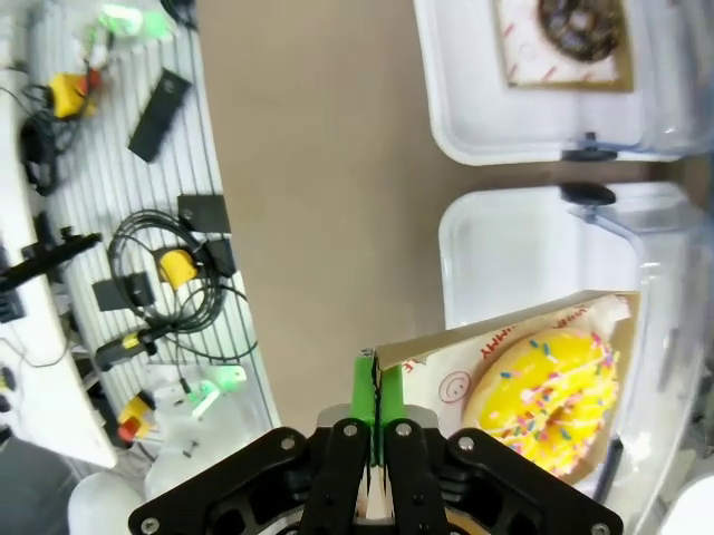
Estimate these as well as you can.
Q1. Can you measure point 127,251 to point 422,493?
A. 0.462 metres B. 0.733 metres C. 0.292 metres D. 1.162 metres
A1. B. 0.733 metres

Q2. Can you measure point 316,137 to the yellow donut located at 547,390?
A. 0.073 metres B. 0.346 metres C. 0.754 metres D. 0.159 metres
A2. B. 0.346 metres

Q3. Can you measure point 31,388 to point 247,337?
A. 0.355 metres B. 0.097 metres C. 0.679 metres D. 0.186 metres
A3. C. 0.679 metres

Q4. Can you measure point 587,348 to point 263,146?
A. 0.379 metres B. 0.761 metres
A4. A. 0.379 metres

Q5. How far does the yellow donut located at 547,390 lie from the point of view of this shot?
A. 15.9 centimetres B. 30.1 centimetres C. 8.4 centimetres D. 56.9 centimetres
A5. A. 15.9 centimetres

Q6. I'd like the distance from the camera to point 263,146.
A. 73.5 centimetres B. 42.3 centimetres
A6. B. 42.3 centimetres

